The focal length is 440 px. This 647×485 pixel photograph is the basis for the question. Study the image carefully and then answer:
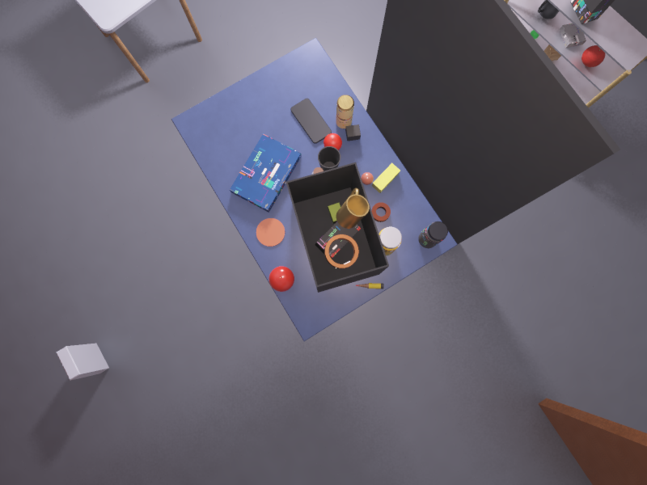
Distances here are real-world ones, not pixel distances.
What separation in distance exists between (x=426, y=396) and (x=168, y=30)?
2451 mm

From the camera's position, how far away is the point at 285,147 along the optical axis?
4.671ft

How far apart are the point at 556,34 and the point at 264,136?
133.8 centimetres

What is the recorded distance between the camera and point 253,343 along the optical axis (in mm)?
2225

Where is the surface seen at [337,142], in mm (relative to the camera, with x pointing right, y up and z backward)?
(45, 318, -1403)

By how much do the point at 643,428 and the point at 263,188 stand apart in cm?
218.1

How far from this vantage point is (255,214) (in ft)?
4.644

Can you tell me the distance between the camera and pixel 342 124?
1427 mm

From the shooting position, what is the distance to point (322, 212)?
1.413 m

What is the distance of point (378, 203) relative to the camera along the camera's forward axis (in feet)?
4.593

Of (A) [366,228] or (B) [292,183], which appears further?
(A) [366,228]

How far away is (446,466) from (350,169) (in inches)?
64.29

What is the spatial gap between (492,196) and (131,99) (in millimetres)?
1986

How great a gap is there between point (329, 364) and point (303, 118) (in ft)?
4.161

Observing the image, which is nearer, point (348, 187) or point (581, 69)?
point (348, 187)

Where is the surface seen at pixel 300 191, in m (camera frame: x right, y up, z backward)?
(-0.069, 0.151, -1.318)

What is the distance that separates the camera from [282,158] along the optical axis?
1.417m

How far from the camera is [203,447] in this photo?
7.024 ft

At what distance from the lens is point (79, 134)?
242.7 cm

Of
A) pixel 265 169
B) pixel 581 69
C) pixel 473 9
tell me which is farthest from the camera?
pixel 581 69

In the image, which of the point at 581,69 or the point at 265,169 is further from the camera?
the point at 581,69

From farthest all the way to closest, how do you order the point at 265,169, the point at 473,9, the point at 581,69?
the point at 581,69 → the point at 265,169 → the point at 473,9

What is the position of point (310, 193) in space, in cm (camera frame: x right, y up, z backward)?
(-4.1, 15.1, -136.3)
